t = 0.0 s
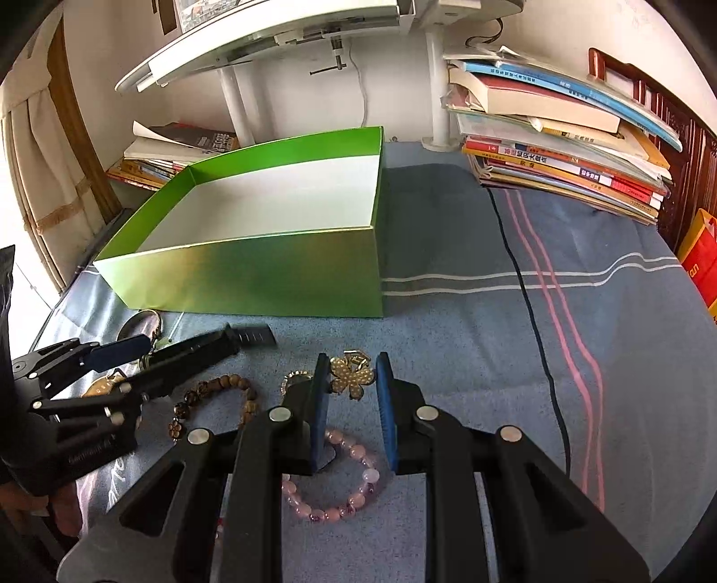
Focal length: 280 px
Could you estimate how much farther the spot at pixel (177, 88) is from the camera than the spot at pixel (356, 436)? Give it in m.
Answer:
0.244 m.
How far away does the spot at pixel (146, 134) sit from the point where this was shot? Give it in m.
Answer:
0.303 m.
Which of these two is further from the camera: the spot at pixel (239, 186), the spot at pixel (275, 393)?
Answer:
The spot at pixel (239, 186).
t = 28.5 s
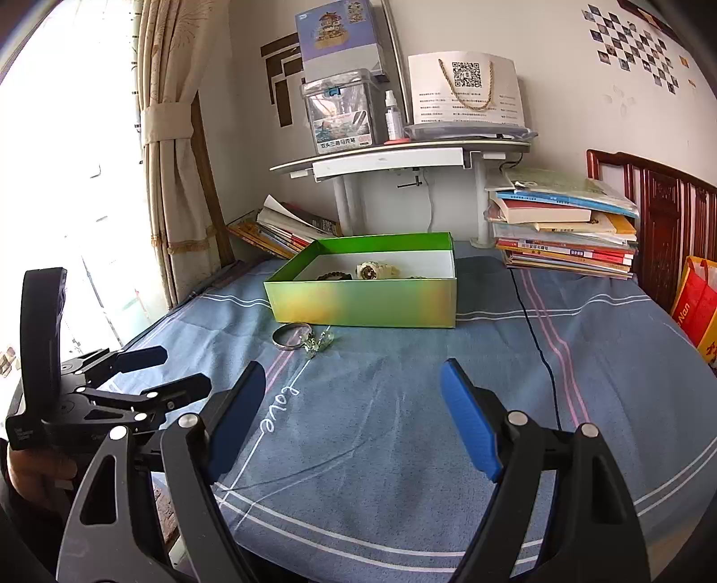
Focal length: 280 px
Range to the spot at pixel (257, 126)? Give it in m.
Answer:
0.685 m.
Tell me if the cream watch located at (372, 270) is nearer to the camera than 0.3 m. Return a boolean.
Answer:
False
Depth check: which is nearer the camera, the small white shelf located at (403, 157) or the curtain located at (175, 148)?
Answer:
The small white shelf.
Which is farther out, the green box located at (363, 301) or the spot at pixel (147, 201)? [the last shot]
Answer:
The spot at pixel (147, 201).
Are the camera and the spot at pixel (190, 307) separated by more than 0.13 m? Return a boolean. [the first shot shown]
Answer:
True
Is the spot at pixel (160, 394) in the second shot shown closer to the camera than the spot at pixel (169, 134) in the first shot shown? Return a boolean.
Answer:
True
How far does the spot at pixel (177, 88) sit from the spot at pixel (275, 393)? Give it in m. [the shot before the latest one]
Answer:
0.643 m.
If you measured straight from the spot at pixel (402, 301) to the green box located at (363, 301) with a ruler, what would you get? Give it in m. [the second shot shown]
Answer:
0.052 m.
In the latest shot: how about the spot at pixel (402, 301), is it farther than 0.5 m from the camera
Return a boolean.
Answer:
False
